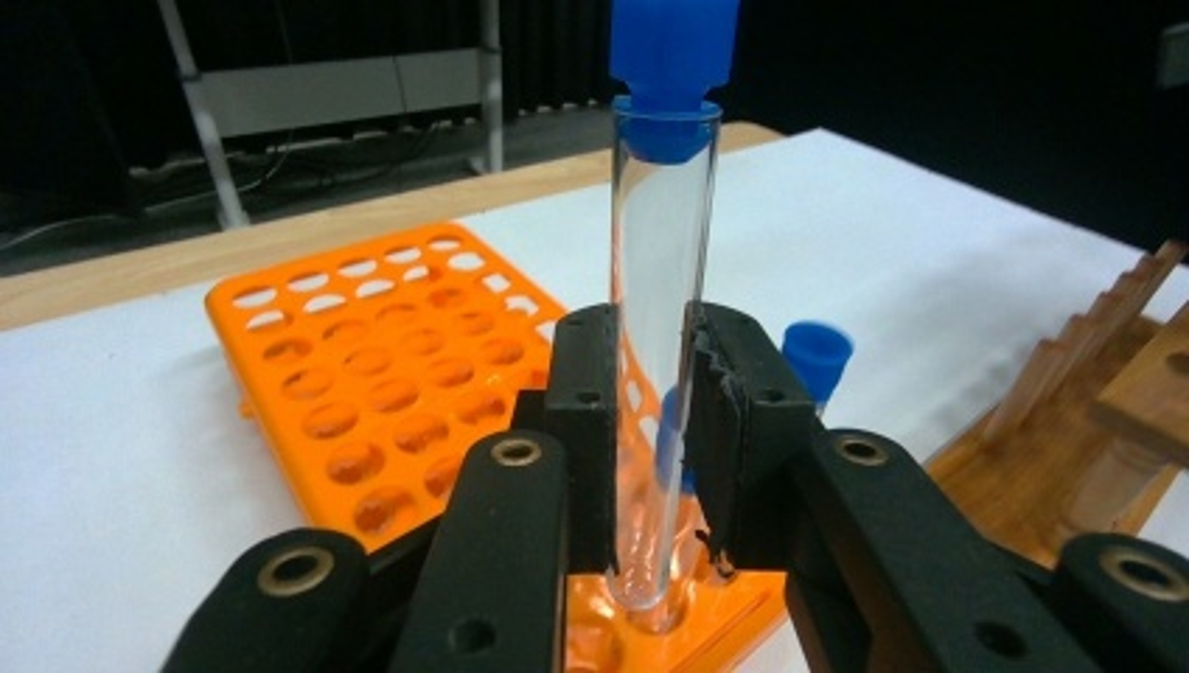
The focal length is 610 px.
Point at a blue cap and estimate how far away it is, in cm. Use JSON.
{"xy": [820, 349], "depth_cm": 14.5}
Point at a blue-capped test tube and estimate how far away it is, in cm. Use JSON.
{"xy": [671, 35], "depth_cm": 6.4}
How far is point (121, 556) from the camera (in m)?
0.211
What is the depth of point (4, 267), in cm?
140.7
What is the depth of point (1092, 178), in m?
0.813
